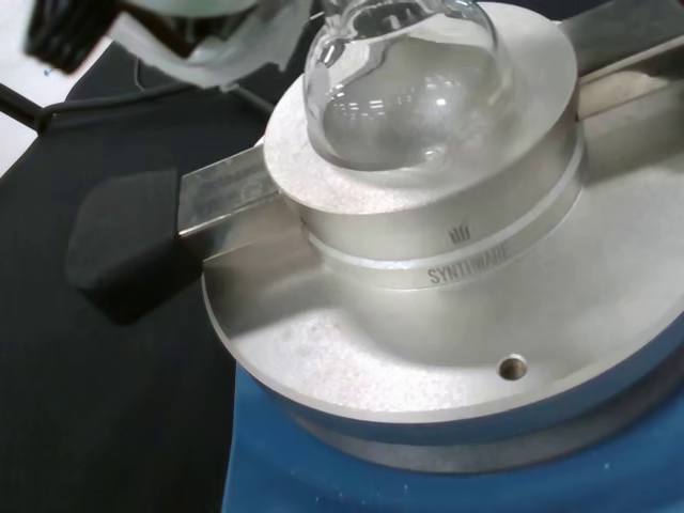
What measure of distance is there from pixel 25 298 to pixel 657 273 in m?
0.34

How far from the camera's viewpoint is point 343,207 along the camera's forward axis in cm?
14.5

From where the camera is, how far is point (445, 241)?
0.478ft

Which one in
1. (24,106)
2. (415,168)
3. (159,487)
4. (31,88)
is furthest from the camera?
(31,88)

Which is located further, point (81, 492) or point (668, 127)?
point (81, 492)

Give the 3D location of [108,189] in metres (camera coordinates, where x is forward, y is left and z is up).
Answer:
(0.186, 0.067, 0.019)

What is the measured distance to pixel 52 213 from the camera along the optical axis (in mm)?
421

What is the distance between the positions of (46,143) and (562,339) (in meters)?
0.45

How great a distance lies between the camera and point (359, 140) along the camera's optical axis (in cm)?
15.0

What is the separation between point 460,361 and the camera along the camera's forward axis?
14.0cm

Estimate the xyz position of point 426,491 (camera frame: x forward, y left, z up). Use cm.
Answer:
(16.1, -2.0, -5.7)

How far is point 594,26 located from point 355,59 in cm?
6.0

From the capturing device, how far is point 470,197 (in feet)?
0.45

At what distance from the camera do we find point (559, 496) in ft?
0.49

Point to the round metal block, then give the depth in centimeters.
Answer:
[429,223], 14.2 centimeters

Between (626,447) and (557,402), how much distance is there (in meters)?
0.03

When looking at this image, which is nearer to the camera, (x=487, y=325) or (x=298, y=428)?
(x=487, y=325)

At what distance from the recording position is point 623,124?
0.544ft

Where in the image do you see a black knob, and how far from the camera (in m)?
(123, 246), 0.168 m
